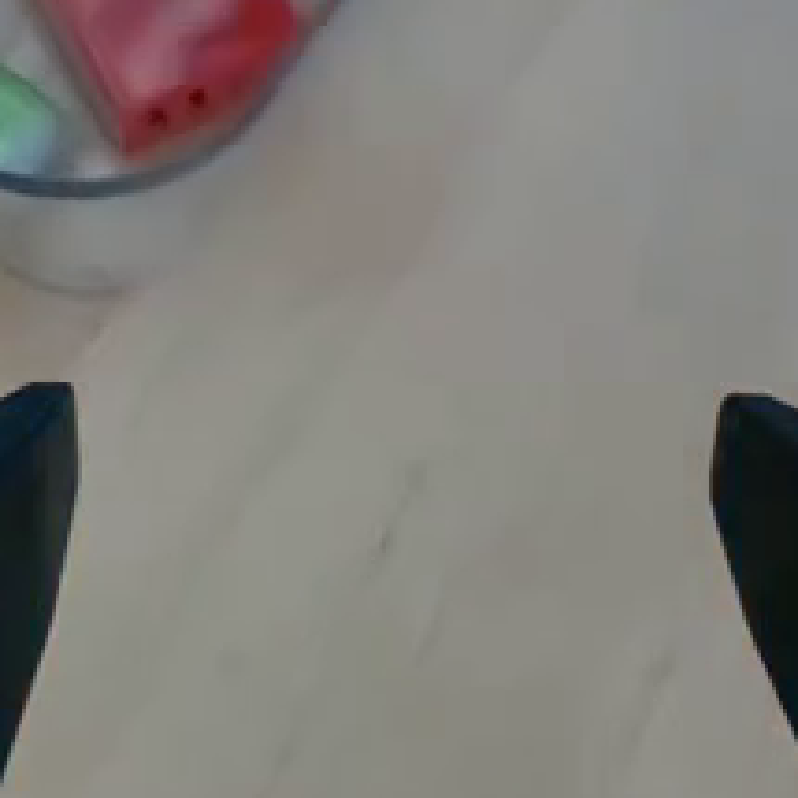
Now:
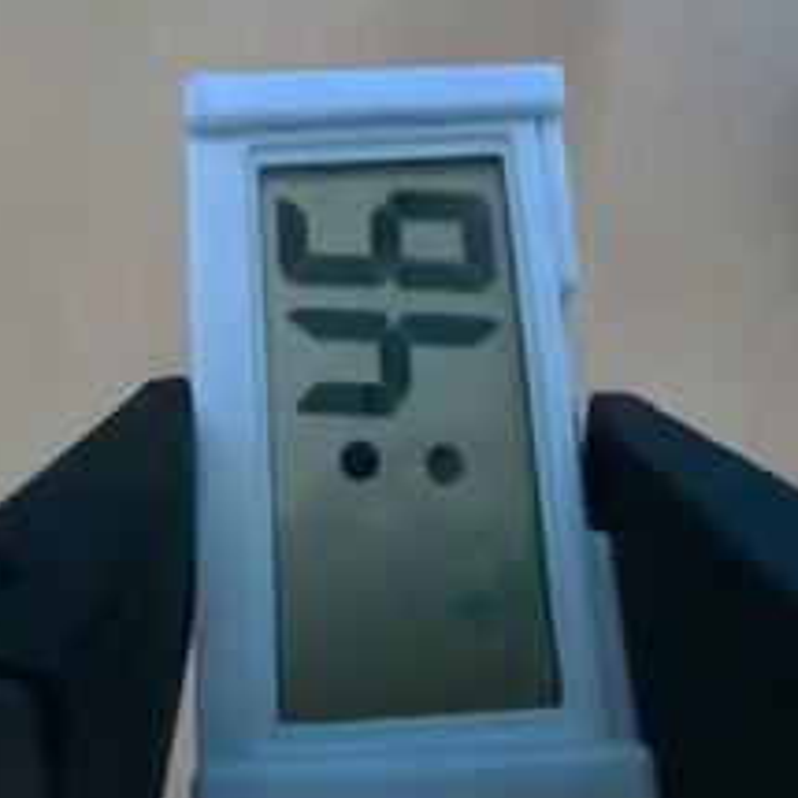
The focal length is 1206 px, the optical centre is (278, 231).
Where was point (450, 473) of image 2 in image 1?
out of view
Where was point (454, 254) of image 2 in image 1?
out of view
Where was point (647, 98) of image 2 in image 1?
out of view
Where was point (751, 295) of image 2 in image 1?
out of view
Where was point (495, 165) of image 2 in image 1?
out of view
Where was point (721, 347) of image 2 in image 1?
out of view
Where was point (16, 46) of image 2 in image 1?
out of view
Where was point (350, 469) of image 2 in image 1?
out of view
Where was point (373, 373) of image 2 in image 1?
out of view
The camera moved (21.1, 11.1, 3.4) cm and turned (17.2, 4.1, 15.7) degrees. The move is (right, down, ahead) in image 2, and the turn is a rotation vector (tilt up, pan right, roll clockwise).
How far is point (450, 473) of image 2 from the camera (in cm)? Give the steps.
Match in image 1: out of view, so can't triangulate
Depth by eye ≈ 9.8 cm
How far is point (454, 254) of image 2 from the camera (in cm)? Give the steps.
Match in image 1: out of view, so can't triangulate
Depth by eye ≈ 10.3 cm
